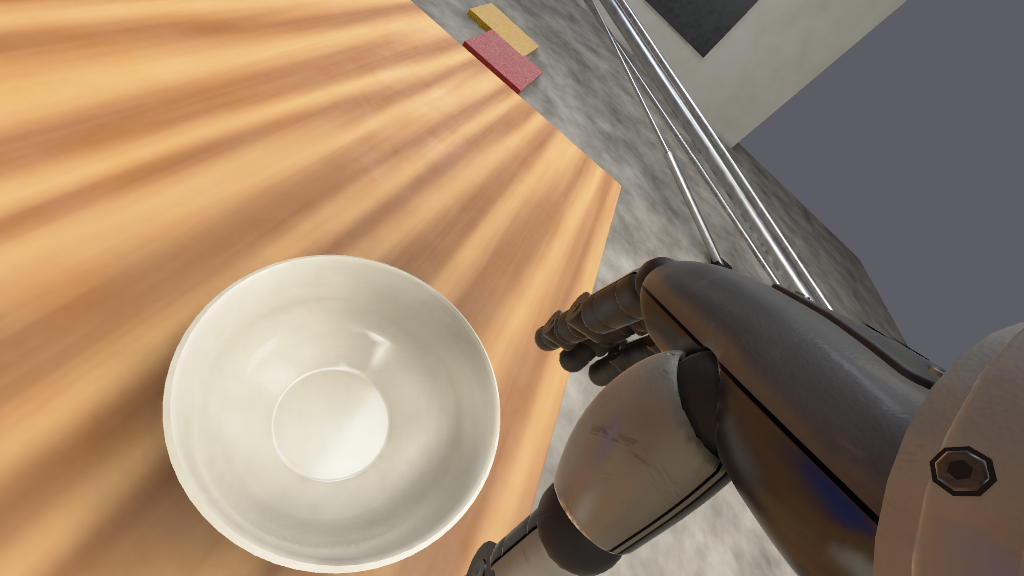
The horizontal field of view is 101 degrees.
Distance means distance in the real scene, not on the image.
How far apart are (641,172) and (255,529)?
3.067 m

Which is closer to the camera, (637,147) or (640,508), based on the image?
(640,508)

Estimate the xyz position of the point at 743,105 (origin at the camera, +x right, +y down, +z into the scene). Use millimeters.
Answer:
(2610, -2058, 4824)

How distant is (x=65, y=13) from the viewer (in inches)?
10.30

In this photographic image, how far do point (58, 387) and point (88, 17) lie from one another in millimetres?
247

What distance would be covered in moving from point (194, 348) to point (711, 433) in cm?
17.3

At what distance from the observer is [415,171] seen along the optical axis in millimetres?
368

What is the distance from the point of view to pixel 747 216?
2649 millimetres

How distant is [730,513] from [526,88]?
2.374 m

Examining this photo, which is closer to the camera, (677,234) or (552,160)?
(552,160)

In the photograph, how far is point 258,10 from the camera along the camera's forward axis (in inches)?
14.44

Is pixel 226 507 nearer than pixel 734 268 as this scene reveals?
Yes

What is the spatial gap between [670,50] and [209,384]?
559.7cm

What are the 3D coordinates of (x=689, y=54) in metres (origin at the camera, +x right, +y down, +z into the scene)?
(1.948, -2.562, 4.695)

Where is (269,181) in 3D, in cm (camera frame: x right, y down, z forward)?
(-15.8, -6.9, 27.9)

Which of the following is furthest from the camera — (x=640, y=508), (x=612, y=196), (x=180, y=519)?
(x=612, y=196)

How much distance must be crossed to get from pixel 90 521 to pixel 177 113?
9.10 inches

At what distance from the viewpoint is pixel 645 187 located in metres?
2.811

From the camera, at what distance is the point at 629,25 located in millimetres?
2963

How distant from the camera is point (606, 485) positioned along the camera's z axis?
0.075 meters

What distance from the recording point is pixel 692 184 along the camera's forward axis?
344.5 cm

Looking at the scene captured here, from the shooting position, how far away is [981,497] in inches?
1.27

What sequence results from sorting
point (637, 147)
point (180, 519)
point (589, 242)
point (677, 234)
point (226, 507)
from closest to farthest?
point (226, 507), point (180, 519), point (589, 242), point (677, 234), point (637, 147)
